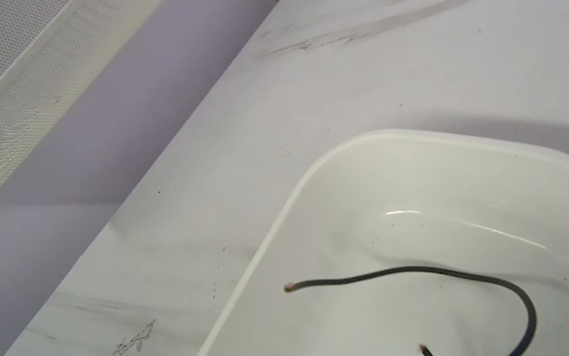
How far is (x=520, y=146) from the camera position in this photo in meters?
0.18

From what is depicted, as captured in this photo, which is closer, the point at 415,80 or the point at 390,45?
the point at 415,80

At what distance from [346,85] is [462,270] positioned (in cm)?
20.5

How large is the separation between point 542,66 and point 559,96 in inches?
1.16

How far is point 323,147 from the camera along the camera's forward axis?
35.5cm

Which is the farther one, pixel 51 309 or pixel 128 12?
pixel 51 309

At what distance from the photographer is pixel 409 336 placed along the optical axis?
228 millimetres

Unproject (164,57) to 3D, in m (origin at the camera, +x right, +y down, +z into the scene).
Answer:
(-0.155, -0.145, 0.531)

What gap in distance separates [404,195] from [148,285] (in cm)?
25.2

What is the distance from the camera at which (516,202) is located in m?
0.20

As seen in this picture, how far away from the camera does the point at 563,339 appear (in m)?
0.19

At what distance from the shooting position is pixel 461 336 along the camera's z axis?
0.21m

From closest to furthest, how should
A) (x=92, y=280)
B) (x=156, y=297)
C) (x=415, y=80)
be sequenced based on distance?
(x=415, y=80), (x=156, y=297), (x=92, y=280)

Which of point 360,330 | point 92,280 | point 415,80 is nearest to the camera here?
point 360,330

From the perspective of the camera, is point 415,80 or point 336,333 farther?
point 415,80

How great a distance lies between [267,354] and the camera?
246mm

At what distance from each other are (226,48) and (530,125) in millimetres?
422

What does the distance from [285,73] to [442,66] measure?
17.9cm

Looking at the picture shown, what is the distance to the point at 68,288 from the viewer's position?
459mm

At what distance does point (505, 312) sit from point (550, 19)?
208 mm

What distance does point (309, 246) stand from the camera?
25.5cm

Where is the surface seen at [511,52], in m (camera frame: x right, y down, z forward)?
(0.166, -0.086, 0.300)

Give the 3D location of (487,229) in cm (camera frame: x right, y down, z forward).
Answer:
(11.4, 2.7, 23.0)
